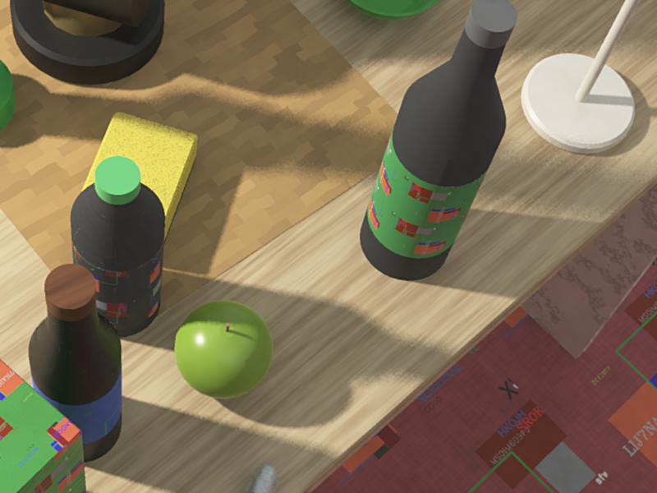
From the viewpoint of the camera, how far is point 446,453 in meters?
1.77

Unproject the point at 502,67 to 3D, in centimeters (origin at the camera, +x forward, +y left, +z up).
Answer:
(118.6, -15.8, 16.2)

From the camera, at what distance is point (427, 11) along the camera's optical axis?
3.954 feet

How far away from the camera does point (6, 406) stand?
2.476ft

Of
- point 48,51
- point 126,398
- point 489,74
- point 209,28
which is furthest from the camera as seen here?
point 209,28

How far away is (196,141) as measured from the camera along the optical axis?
1.06 m

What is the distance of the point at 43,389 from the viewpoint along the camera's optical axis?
851 mm

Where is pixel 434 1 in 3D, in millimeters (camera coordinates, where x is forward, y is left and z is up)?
(1167, -94, 219)

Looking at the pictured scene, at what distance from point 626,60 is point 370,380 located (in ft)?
1.36

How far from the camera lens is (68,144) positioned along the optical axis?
1.08 metres

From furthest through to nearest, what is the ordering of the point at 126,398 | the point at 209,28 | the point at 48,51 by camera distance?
the point at 209,28 → the point at 48,51 → the point at 126,398

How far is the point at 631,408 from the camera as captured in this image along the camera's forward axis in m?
1.84

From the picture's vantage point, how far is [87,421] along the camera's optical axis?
88.9 cm

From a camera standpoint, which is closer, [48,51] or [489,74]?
[489,74]

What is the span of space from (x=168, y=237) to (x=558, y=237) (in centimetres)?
32.8

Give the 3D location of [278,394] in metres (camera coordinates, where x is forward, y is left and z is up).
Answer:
(1.006, 0.038, -0.114)

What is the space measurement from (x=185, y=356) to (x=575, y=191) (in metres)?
0.39

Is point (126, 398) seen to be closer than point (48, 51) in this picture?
Yes

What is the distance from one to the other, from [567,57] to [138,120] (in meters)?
0.40

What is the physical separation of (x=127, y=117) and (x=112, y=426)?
0.881 feet

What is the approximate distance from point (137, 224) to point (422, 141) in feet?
0.67

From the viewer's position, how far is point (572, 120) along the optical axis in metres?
1.15

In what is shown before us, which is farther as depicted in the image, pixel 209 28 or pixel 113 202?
pixel 209 28
